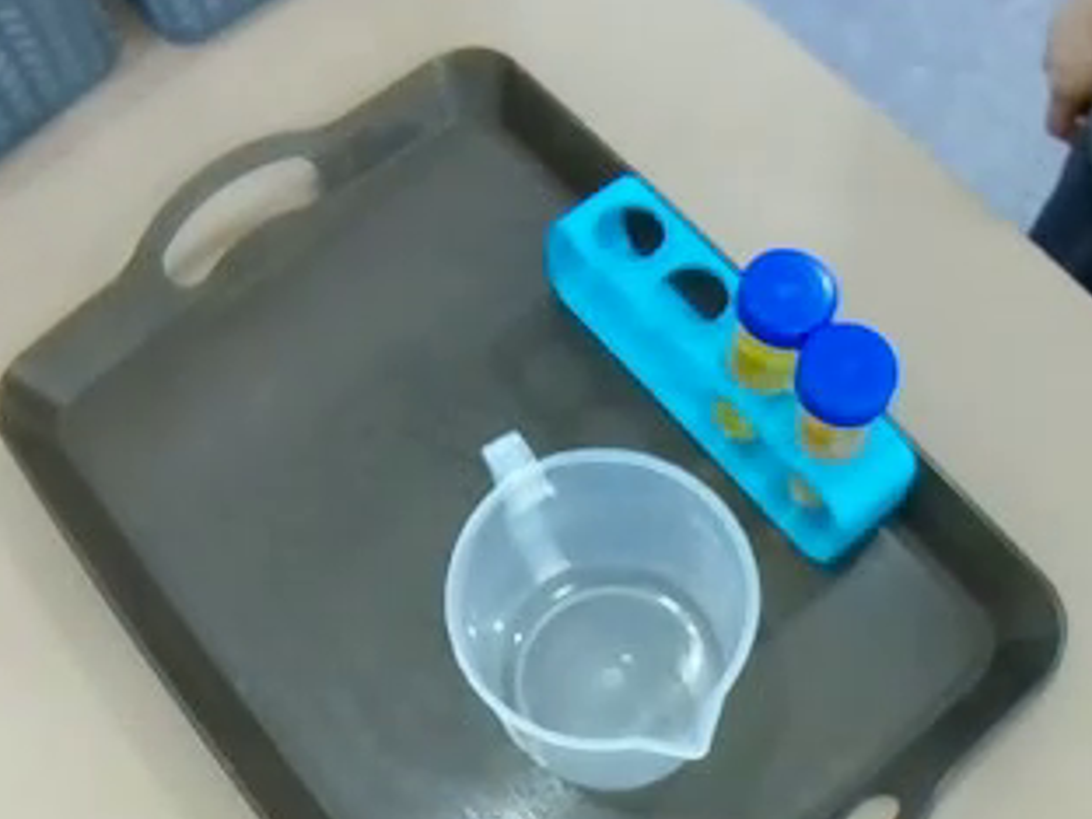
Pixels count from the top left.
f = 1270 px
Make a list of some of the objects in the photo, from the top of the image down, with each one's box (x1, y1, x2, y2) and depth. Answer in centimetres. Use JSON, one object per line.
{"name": "blue tube rack", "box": [546, 178, 917, 567], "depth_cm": 48.3}
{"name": "blue-capped vial", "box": [732, 248, 840, 392], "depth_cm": 41.5}
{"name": "blue-capped vial", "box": [794, 322, 900, 462], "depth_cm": 40.5}
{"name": "clear plastic pitcher", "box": [444, 434, 760, 791], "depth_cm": 49.7}

